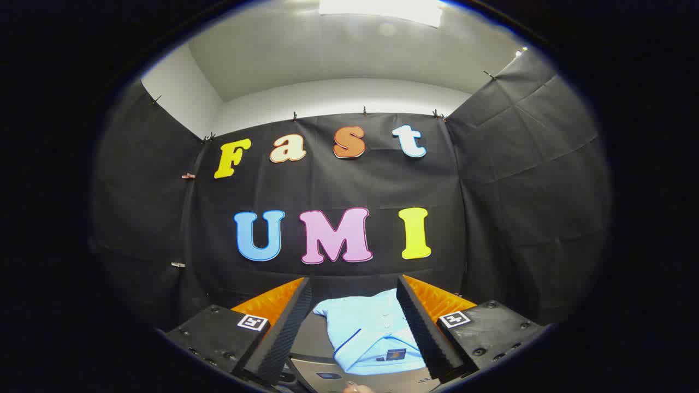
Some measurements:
What is the true 3D distance from the spot at pixel column 344, row 290 to the spot at pixel column 312, row 119, in cm? Answer in JSON.
Answer:
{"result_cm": 123.6}
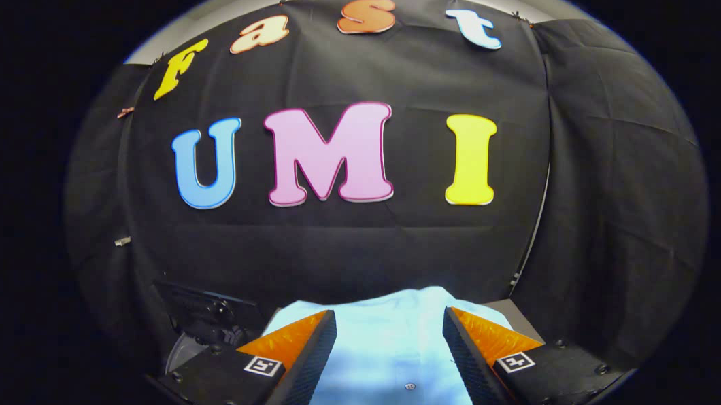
What is the true 3D distance from the spot at pixel column 504, row 228 to the booth wall at column 384, row 251, in cm? Answer in JSON.
Answer:
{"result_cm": 39.6}
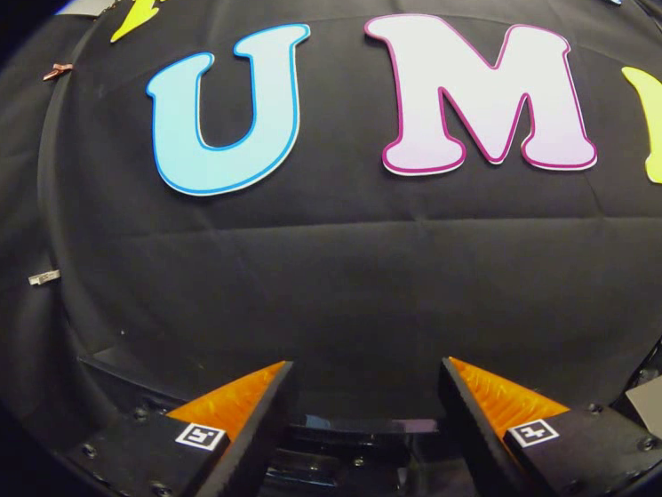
What is the true 3D distance from the spot at pixel column 425, row 397 to the black cloth wall at column 363, row 271, in cm? Answer in JSON.
Answer:
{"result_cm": 32.9}
